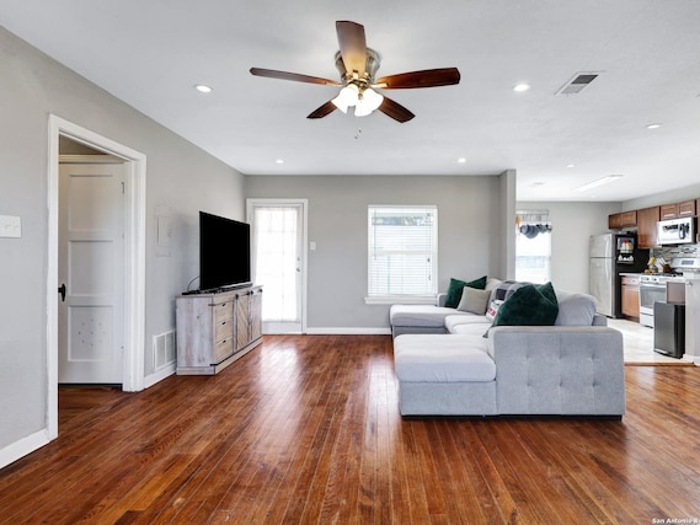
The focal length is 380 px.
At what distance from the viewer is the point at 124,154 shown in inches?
129

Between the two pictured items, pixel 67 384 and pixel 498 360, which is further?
pixel 67 384

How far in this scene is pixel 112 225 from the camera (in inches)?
136

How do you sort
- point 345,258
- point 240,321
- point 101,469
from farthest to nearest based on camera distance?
point 345,258 → point 240,321 → point 101,469

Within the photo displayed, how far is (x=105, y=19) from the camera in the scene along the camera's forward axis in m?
2.13

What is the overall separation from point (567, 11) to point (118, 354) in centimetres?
415

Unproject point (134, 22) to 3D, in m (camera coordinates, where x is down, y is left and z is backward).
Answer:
(-1.32, 1.18, -2.15)

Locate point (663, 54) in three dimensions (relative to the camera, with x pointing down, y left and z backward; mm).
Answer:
(-1291, -1950, -2304)

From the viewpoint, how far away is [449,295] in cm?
534

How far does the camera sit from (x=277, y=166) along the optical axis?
5.44 m

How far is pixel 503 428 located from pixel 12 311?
315cm

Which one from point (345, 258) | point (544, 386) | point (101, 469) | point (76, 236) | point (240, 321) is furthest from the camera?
point (345, 258)

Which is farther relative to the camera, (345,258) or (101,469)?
(345,258)

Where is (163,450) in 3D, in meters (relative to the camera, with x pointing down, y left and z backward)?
(1.15, 1.14, -2.38)

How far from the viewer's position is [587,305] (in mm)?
2914

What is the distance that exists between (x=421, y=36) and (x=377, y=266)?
401 cm

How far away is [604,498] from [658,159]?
465 cm

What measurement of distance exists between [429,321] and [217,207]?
310 centimetres

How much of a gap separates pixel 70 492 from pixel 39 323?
1.06m

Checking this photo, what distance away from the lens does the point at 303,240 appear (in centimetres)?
593

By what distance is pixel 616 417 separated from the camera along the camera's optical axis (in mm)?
2711

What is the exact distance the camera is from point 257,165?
539 centimetres

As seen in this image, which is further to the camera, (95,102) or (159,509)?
(95,102)
